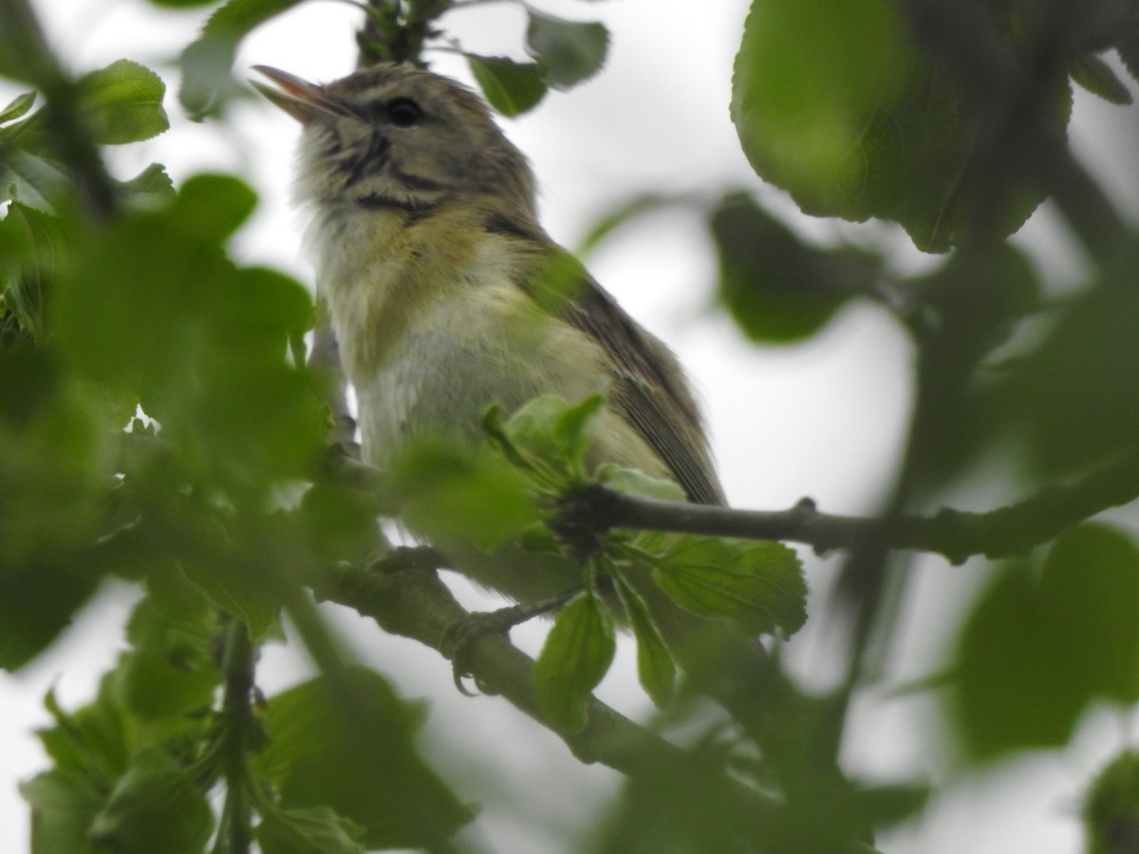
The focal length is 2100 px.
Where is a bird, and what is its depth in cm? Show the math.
Location: (468, 291)
Edges: (277, 68), (691, 501)
Size in pixels = sqrt((691 - 277)^2 + (501 - 68)^2) = 599 px
Actual size: about 6.8 cm
Distance = focal length * actual size / size in pixels = 2100 * 6.8 / 599 = 23.8 cm
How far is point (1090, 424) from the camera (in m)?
0.110
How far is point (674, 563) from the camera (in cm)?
15.2
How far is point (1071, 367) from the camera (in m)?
0.109
